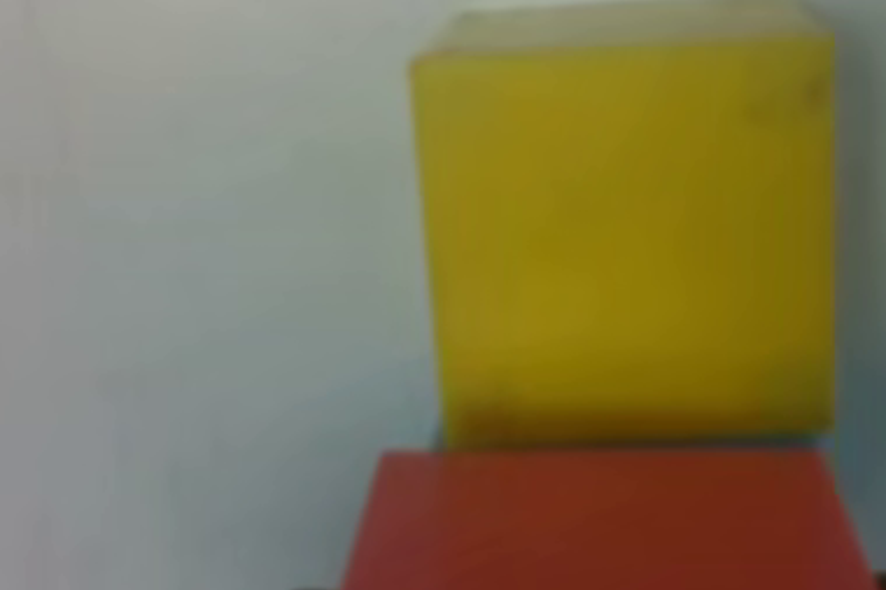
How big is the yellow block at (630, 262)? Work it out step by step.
Actual span ~ 5.0 cm
Endpoints: (620, 5), (637, 438)
Apparent span = sqrt((637 - 620)**2 + (438 - 5)**2) = 433 px
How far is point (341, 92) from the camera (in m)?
0.176
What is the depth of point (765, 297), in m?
0.143
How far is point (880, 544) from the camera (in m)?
0.191
